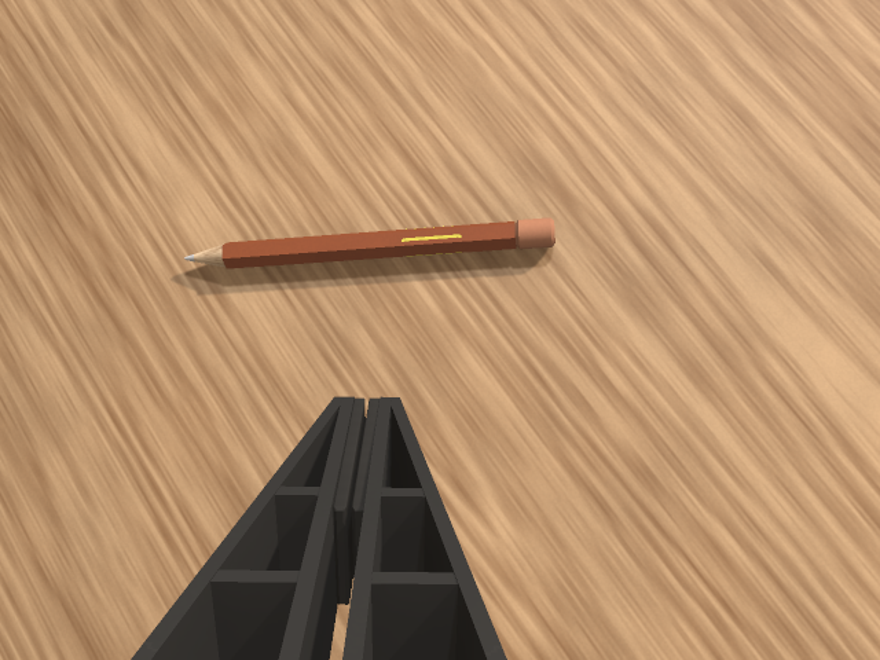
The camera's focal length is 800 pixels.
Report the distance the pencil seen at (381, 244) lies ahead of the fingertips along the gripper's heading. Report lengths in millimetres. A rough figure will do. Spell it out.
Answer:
one hundred seven millimetres
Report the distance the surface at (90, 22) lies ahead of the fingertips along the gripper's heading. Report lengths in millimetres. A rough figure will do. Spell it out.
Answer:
one hundred seventy-six millimetres
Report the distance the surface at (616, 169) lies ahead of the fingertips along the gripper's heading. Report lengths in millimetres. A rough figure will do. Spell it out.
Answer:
one hundred seventeen millimetres
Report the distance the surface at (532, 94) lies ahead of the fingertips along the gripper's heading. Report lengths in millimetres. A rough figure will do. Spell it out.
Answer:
one hundred thirty-five millimetres
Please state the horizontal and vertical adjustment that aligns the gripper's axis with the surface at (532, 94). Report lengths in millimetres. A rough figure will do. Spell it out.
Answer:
right forty-one millimetres and up forty-one millimetres
